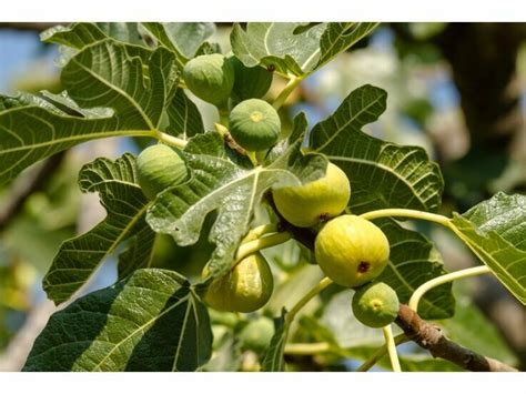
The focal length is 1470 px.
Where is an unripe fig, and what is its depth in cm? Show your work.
Position in the image: (314, 199)
Edges: (280, 212), (350, 184)
Apparent span = sqrt((350 - 280)^2 + (212 - 184)^2) = 75 px
True span: about 4.6 cm
Distance = focal length * true span / apparent span = 1470 * 4.6 / 75 = 90.2 cm
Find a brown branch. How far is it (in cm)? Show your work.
Position in the image: (445, 344)
Edges: (397, 317), (516, 371)
Apparent span = sqrt((516 - 397)^2 + (371 - 317)^2) = 131 px
True span: about 8.4 cm
Distance = focal length * true span / apparent span = 1470 * 8.4 / 131 = 94.3 cm
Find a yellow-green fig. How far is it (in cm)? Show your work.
Position in the image: (351, 250)
Edges: (315, 240), (387, 261)
Apparent span = sqrt((387 - 315)^2 + (261 - 240)^2) = 75 px
True span: about 4.5 cm
Distance = focal length * true span / apparent span = 1470 * 4.5 / 75 = 88.2 cm
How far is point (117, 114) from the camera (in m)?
0.939
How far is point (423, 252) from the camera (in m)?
1.056
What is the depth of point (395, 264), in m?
1.051
